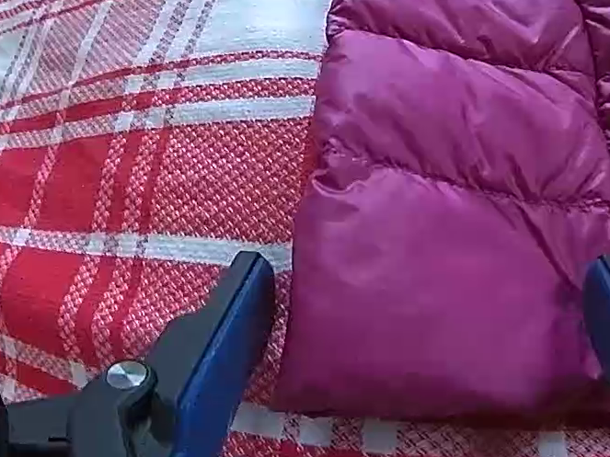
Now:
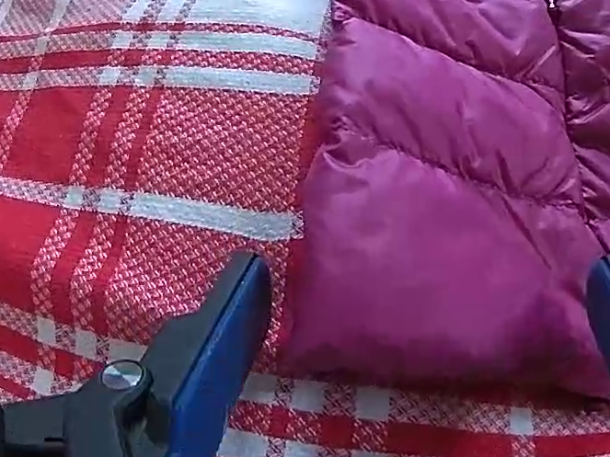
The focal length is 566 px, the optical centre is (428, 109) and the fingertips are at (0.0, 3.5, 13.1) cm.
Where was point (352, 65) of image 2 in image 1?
[345, 81]
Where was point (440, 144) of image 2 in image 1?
[443, 155]
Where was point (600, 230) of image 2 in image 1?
out of view
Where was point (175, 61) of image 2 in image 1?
[181, 98]
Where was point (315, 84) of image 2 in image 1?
[314, 104]
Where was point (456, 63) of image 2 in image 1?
[466, 62]
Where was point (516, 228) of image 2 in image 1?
[531, 238]
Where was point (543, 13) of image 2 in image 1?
out of view
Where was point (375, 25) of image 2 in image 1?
[373, 34]
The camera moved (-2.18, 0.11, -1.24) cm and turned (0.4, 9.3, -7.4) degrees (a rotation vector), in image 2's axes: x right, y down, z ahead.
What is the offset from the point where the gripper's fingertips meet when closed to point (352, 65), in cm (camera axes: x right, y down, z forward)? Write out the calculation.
Match in image 1: (345, 81)
Lens distortion: small
Corrected for the turn = (345, 81) rotated by (-0.4, -9.3, 7.4) degrees = (253, 67)
Shift in x = 253 − 352 = -99 px
Pixels from centre = 253 − 428 = -175 px
Depth = (focal length × move right − pixels from centre × move ahead) ÷ shift = (566 × (-2.18) − (-175) × (-1.24)) ÷ (-99) = (-1233.88 − 217) ÷ (-99) = -1450.88 ÷ (-99) = 14.7 cm
Right of the camera = (x − centre x) × depth ÷ focal length = (352 − 428) × 14.7 ÷ 566 = -2.0 cm
Down from the camera = (y − centre y) × depth ÷ focal length = (65 − 109) × 14.7 ÷ 566 = -1.1 cm
Offset = (right, down, depth) − fingertips = (-2.0, -1.1, 14.7) − (0.0, 3.5, 13.1) = (-2.0, -4.6, 1.6) cm
Between the fingers? no
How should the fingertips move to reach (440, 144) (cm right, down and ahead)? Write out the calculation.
Match in image 1: (443, 155)
Lens distortion: small
Corrected for the turn = (443, 155) rotated by (-0.4, -9.3, 7.4) degrees = (344, 155)
Shift in x = 344 − 440 = -96 px
Pixels from centre = 344 − 428 = -84 px
Depth = (focal length × move right − pixels from centre × move ahead) ÷ shift = (566 × (-2.18) − (-84) × (-1.24)) ÷ (-96) = (-1233.88 − 104.16) ÷ (-96) = -1338.04 ÷ (-96) = 13.9 cm
Right of the camera = (x − centre x) × depth ÷ focal length = (440 − 428) × 13.9 ÷ 566 = 0.3 cm
Down from the camera = (y − centre y) × depth ÷ focal length = (144 − 109) × 13.9 ÷ 566 = 0.9 cm
Offset = (right, down, depth) − fingertips = (0.3, 0.9, 13.9) − (0.0, 3.5, 13.1) = (0.3, -2.6, 0.8) cm
Between the fingers? no
